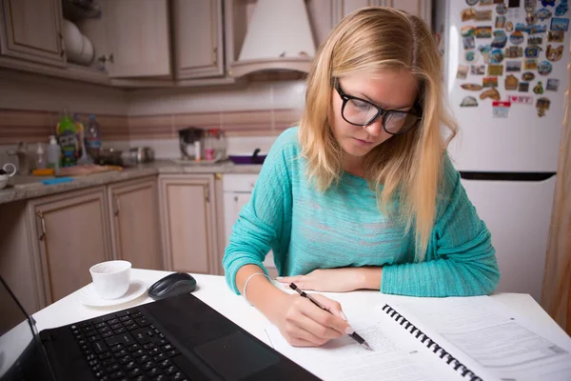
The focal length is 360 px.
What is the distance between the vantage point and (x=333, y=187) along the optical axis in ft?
3.02

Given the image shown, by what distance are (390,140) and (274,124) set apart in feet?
6.55

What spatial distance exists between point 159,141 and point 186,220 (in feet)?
3.10

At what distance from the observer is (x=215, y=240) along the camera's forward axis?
8.17ft

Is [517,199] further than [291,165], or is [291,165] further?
[517,199]

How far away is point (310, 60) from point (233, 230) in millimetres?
1751

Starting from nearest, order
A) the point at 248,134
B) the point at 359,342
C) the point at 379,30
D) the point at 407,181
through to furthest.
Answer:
the point at 359,342
the point at 379,30
the point at 407,181
the point at 248,134

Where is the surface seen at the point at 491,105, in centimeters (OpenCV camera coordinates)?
(111, -46, 195)

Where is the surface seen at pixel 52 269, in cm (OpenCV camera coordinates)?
(-108, 36, 168)

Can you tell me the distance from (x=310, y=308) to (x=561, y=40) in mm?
2133

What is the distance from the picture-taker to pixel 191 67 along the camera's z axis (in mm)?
2600

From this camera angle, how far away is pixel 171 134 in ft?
10.1

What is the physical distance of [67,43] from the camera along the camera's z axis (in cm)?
221

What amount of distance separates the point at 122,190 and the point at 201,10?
1360 mm

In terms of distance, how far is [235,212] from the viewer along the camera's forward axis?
2.42 meters

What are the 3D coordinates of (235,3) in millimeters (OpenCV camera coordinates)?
(-367, -1375, 2660)

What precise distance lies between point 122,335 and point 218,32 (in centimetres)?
237

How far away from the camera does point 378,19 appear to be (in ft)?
2.44

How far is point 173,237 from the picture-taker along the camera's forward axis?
256 centimetres

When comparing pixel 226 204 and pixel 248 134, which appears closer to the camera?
pixel 226 204

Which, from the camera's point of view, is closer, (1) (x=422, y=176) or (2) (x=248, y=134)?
(1) (x=422, y=176)

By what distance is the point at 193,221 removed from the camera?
2502 millimetres

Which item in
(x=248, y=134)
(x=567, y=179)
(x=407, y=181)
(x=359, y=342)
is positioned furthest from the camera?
(x=248, y=134)
